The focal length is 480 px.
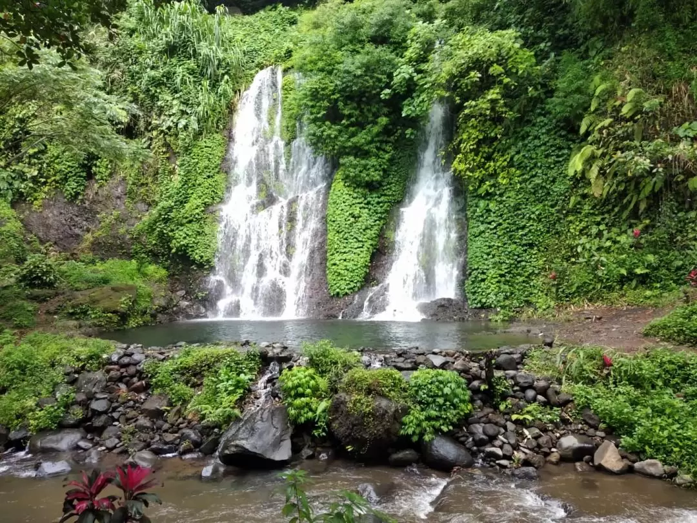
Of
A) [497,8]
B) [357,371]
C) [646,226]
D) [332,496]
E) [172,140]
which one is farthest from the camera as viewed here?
[172,140]

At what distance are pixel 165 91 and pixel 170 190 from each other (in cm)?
456

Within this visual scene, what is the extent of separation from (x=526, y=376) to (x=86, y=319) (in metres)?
10.4

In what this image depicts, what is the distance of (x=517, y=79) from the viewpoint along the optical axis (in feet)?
43.1

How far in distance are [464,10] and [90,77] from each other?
451 inches

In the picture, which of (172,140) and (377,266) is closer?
(377,266)

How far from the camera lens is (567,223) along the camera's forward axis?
1216cm

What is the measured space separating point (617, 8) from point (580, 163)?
4294 mm

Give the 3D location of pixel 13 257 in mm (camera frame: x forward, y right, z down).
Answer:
(13789, -9599, -102)

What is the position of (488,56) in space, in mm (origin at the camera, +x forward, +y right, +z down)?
(12844, 3751, -5475)

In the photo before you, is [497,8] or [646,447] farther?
[497,8]

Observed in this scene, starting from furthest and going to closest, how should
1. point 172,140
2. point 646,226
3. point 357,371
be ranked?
point 172,140 → point 646,226 → point 357,371

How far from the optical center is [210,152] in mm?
18328

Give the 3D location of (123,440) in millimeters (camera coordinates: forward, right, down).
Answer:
(6430, -3009, 2387)

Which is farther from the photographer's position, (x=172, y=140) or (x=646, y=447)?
(x=172, y=140)

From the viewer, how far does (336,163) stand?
17.3 meters

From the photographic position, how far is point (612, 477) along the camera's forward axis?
516 cm

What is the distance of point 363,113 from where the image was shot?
631 inches

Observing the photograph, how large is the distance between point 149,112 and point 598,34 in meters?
16.1

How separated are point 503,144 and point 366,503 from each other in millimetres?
12657

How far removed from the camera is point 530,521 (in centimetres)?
441

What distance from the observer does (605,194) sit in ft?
36.9

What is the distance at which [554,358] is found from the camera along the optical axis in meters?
7.00
